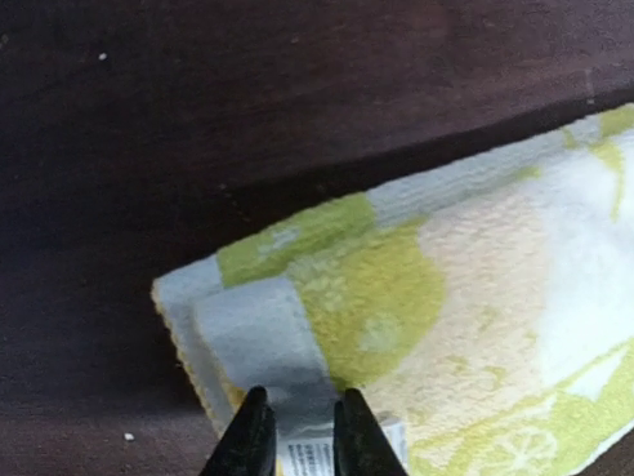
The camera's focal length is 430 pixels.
Input: Which way should you move, and how far in each direction, so you point directly at the towel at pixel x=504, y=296 in millimeters? A rough figure will do. Answer in JSON. Positive means right and down.
Output: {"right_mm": 48, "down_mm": -24}
Input: Which way should you move, and how far in each direction, so you point directly at the small white tag in millimeters? A rough figure will do. Answer in JSON. Use signs: + is right and down.
Output: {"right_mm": 1, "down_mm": 12}
Input: Along the approach vector, what's the offset from the TCP to the towel in millimeters? A rough figure will do. Answer in JSON.
Output: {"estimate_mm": 11}
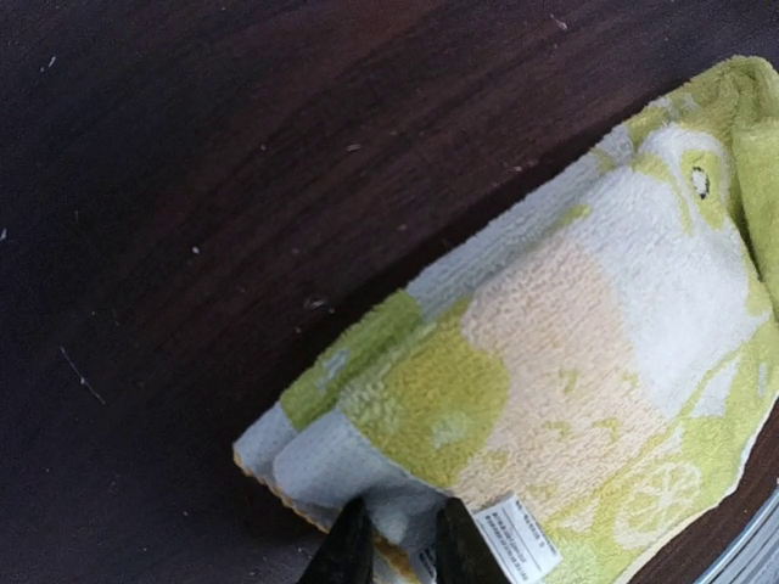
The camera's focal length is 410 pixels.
Input: Which way should you move, and how far in each direction, so you point directly at the towel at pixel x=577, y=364 in millimeters? A rough figure will do. Answer in JSON. Count right and down as positive.
Output: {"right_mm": 39, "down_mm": -38}
Input: Which way should you move, and how far in each direction, so you point directly at the barcode tag at pixel x=526, y=554 in millimeters? A rough figure will do. Answer in JSON. Positive means right and down.
Output: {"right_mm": 33, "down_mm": 13}
Input: Along the approach vector, what's the offset from the TCP to the towel in millimeters? A rough figure will do. Answer in JSON.
Output: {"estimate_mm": 11}
